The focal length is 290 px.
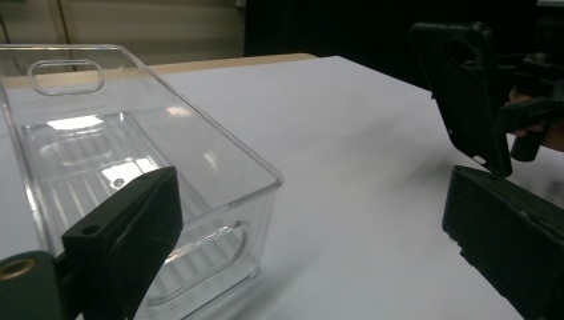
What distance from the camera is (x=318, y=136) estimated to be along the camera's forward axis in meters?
0.357

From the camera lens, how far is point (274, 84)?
48.6 centimetres

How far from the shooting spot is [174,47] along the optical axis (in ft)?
5.348

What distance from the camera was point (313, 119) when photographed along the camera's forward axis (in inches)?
15.74

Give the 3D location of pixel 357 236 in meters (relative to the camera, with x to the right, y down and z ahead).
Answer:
(0.059, 0.060, 0.227)

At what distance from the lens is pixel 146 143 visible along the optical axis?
28.1cm

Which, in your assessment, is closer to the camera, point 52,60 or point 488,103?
point 488,103

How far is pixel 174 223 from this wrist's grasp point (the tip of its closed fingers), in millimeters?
51

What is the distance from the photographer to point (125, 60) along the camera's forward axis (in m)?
0.276

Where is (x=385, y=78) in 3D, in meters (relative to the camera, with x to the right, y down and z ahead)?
(0.228, -0.182, 0.641)

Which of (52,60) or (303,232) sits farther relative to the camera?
(52,60)

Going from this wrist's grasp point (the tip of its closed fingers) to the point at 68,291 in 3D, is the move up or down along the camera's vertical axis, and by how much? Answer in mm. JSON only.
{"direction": "down", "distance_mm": 19}

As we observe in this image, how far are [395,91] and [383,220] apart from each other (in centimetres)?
39.6

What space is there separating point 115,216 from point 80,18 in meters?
1.579

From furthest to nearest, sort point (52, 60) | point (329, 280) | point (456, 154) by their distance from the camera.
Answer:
point (456, 154)
point (52, 60)
point (329, 280)

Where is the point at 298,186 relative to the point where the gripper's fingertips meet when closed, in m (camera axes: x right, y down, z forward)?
(0.005, 0.017, 0.155)

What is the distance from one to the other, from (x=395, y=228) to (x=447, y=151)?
204 millimetres

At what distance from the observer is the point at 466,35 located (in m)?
0.214

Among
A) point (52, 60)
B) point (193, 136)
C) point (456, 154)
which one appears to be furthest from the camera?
point (456, 154)

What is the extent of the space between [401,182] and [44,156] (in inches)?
13.17

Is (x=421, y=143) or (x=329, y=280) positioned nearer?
(x=329, y=280)

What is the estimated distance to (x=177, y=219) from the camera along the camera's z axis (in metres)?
0.090

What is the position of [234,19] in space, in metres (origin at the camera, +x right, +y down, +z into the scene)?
(-0.303, -0.892, 1.826)

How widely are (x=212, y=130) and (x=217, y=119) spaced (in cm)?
17.2

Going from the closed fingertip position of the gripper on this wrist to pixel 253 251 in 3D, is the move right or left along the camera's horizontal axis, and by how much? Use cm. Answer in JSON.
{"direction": "left", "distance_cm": 2.6}

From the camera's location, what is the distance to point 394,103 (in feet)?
1.681

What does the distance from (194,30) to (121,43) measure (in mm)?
419
